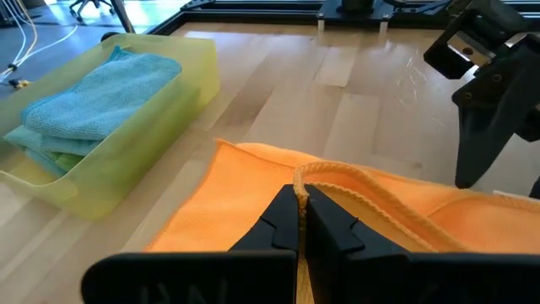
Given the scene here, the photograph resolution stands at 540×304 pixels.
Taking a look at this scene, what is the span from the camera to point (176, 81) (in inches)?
12.15

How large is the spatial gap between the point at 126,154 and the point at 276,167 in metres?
0.15

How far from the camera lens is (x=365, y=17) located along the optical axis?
0.46 m

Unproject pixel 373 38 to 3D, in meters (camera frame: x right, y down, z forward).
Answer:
(0.169, -0.194, 0.453)

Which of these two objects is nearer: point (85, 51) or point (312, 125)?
point (312, 125)

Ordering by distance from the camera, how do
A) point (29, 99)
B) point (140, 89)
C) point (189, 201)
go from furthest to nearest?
point (29, 99) > point (140, 89) > point (189, 201)

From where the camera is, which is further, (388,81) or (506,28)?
(388,81)

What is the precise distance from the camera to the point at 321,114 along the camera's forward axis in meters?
0.33

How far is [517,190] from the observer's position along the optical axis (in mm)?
231

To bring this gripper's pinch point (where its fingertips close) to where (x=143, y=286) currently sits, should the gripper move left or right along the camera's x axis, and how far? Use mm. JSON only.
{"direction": "left", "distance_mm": 27}

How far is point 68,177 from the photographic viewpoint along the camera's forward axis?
0.22 meters

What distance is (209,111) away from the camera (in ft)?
1.19

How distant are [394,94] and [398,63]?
0.08 metres

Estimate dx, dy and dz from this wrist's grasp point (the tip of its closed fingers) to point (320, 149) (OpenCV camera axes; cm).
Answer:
(4.1, -2.5, 18.2)

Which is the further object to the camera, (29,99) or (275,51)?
(275,51)

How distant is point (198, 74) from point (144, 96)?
7.7 centimetres

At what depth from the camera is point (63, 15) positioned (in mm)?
3657

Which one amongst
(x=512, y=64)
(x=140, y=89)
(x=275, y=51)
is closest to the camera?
(x=512, y=64)

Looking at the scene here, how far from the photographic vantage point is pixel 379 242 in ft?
0.21

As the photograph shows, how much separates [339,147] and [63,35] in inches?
159.04

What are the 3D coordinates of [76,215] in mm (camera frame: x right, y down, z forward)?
(-191, 59, 263)

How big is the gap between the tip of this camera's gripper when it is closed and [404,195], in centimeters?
15.4

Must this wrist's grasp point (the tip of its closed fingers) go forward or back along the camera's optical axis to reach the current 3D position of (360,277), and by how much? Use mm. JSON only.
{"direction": "back", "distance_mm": 61}

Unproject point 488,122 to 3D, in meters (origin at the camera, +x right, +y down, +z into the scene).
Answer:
(0.140, -0.021, 0.175)

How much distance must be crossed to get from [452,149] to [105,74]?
381mm

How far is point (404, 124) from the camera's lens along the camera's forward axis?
0.30m

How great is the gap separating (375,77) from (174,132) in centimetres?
27.4
